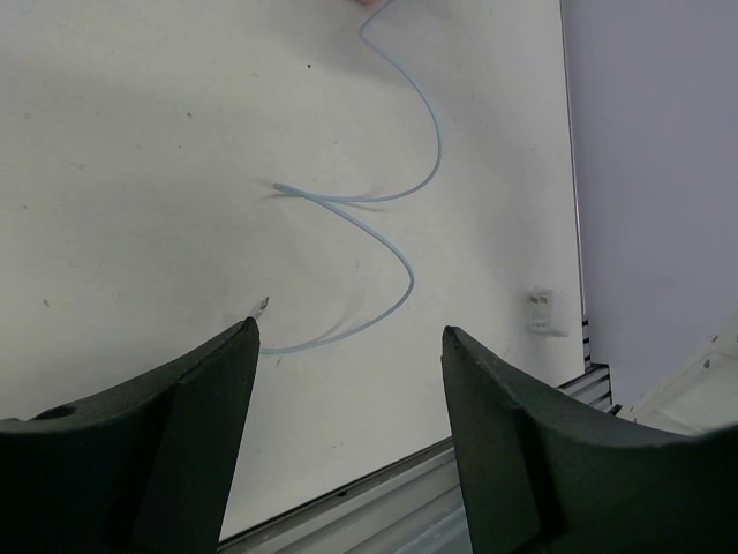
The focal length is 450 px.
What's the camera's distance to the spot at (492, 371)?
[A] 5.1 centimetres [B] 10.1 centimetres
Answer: B
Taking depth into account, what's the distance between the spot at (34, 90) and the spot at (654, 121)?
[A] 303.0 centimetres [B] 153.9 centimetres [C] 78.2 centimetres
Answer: C
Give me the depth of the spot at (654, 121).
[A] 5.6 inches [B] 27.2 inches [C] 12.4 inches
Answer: B
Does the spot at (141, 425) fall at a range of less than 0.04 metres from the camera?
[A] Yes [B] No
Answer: B
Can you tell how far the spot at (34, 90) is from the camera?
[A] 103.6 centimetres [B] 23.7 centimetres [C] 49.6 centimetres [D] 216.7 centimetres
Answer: B
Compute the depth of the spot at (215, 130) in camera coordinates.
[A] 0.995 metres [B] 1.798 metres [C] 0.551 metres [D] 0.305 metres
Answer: D
